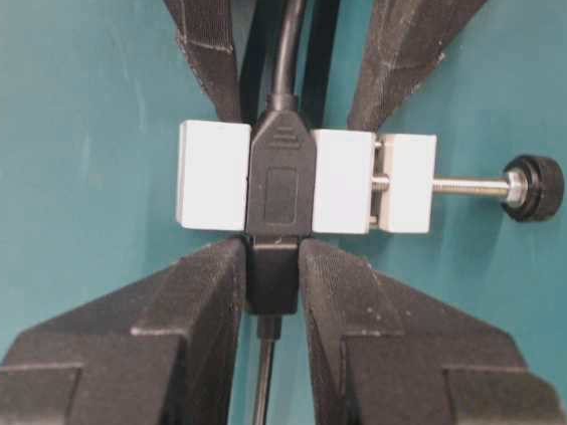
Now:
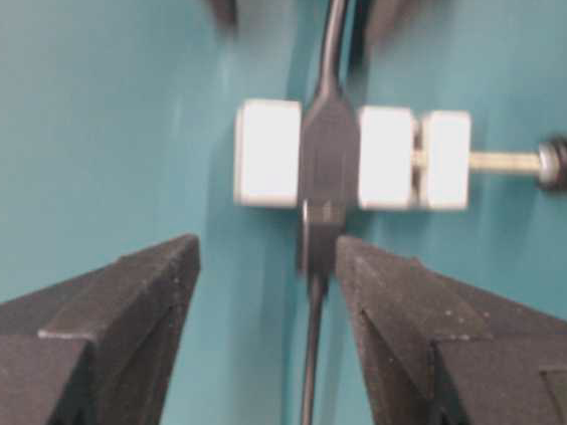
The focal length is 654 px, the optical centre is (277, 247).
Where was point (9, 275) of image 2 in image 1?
out of view
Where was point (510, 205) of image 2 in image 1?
[477, 231]
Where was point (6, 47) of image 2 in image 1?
out of view
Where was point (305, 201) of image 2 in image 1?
moved
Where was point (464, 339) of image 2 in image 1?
on the gripper
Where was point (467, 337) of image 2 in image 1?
on the gripper
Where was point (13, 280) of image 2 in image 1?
out of view
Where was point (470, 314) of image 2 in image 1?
on the gripper
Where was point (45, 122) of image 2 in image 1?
out of view
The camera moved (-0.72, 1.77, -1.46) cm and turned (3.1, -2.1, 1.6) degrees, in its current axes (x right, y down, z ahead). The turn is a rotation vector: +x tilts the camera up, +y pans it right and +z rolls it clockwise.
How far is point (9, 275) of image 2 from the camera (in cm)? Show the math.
In image 1: out of view, so can't triangulate
Estimated depth ≈ 18.1 cm
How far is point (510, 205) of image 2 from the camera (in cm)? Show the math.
In image 1: (477, 231)
Lens distortion: small
With the camera's turn undone = (477, 231) rotated by (-3.1, 2.1, -1.6) degrees = (503, 260)
Disparity in y = 260 − 205 = 55 px
Pixels from centre = 260 − 247 = 13 px
Depth = (focal length × move down − pixels from centre × move ahead) ÷ disparity = (654 × 1.77 − 13 × (-1.46)) ÷ 55 = (1157.58 − (-18.98)) ÷ 55 = 1176.56 ÷ 55 = 21.4 cm
